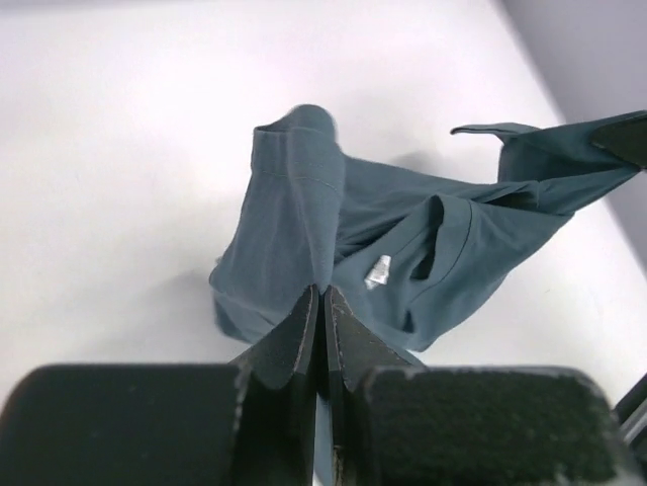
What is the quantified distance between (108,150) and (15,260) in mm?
131

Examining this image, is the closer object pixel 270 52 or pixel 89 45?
pixel 89 45

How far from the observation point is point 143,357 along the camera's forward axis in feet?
1.157

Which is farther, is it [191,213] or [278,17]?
[278,17]

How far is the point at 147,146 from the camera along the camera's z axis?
0.405m

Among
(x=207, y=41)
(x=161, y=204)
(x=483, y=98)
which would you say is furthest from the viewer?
(x=483, y=98)

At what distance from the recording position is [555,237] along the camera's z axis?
596 mm

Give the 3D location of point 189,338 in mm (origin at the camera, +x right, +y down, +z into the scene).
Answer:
(-128, 84, 371)

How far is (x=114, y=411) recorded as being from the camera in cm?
3.2

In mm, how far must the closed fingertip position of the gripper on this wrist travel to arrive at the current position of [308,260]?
14

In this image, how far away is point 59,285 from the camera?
34.4 cm

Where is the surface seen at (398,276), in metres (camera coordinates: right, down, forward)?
(0.066, 0.025, 0.363)

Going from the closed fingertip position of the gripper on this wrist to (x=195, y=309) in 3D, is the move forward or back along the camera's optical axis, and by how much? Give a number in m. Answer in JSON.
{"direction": "forward", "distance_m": 0.230}

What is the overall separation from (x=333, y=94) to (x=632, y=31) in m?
0.475

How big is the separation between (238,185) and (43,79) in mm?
212

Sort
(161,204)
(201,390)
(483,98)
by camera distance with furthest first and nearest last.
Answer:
(483,98) → (161,204) → (201,390)

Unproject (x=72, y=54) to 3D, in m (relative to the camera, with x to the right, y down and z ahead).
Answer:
(-0.261, -0.201, 0.403)

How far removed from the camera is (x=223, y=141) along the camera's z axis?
43.9 centimetres

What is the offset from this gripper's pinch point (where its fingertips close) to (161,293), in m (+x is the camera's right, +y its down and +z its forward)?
(-0.154, 0.024, 0.223)

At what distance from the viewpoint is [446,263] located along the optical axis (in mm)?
360

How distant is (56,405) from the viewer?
32 millimetres

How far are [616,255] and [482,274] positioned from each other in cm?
42.4

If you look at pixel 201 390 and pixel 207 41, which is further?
pixel 207 41

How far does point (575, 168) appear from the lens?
1.084 ft

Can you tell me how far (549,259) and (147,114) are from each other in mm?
564

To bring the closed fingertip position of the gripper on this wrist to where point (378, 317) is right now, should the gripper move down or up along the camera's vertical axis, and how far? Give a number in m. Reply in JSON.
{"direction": "down", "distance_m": 0.046}

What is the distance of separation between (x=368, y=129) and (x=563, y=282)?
362mm
